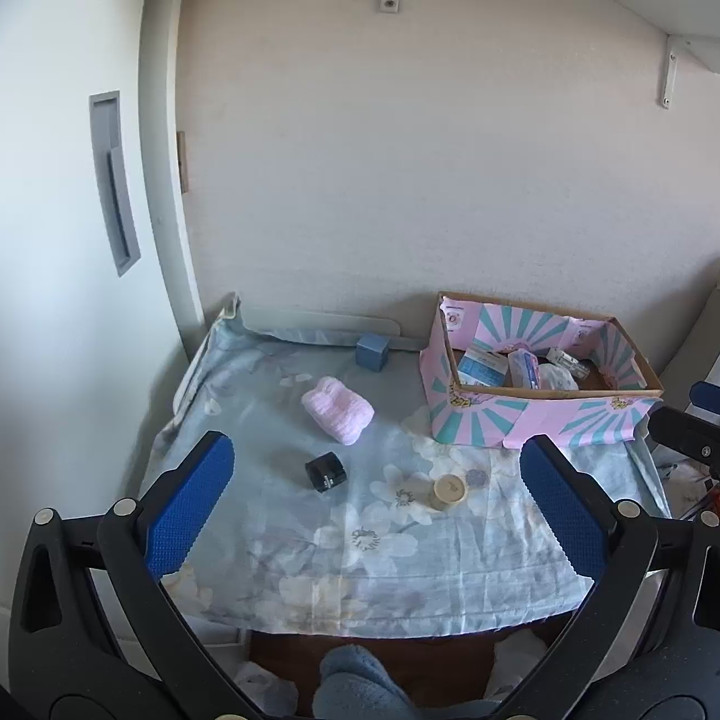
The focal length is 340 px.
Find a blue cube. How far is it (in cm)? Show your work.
Pixel: (373, 351)
Edges: (367, 369), (375, 334)
Apparent span = sqrt((375 - 367)^2 + (369 - 334)^2) = 36 px
Physical span: about 5.2 cm
Distance from the camera = focal length * physical span / apparent span = 340 * 5.2 / 36 = 49.1 cm
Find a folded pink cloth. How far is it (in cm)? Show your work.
Pixel: (338, 409)
Edges: (310, 389), (363, 429)
Apparent span = sqrt((363 - 310)^2 + (429 - 389)^2) = 66 px
Physical span: about 7.9 cm
Distance from the camera = focal length * physical span / apparent span = 340 * 7.9 / 66 = 40.7 cm
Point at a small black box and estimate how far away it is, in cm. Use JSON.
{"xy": [325, 471], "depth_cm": 34.5}
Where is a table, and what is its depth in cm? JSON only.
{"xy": [323, 571], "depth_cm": 28.5}
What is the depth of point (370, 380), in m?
0.49
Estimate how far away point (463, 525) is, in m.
0.34
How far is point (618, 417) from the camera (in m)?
0.39
